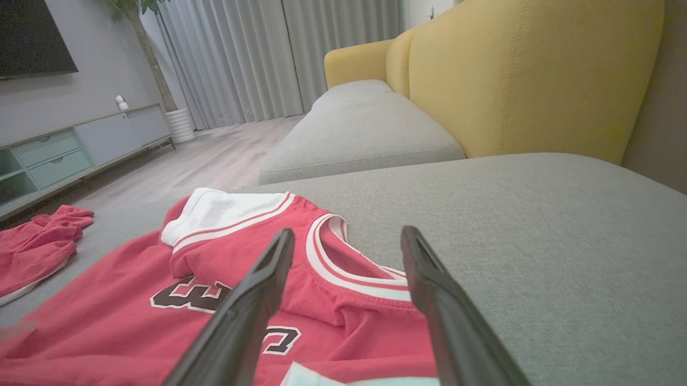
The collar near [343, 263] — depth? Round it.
0.23 m
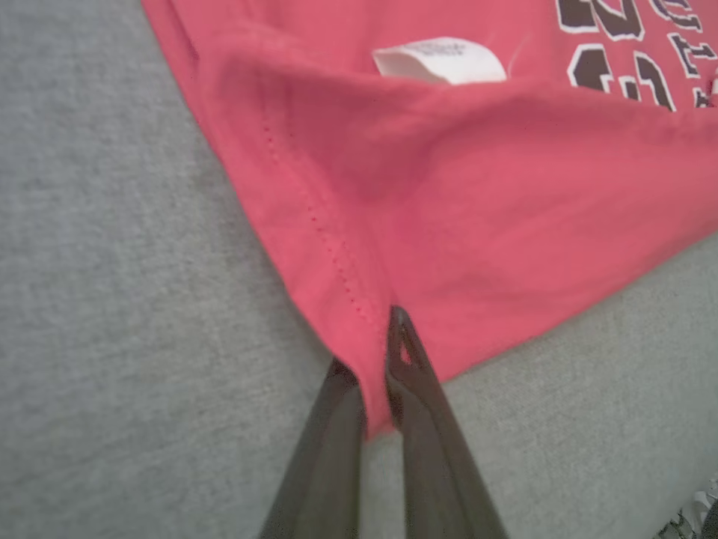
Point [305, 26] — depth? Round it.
0.10 m
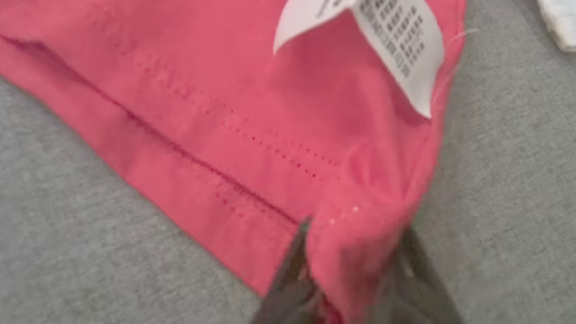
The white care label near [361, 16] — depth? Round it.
0.09 m
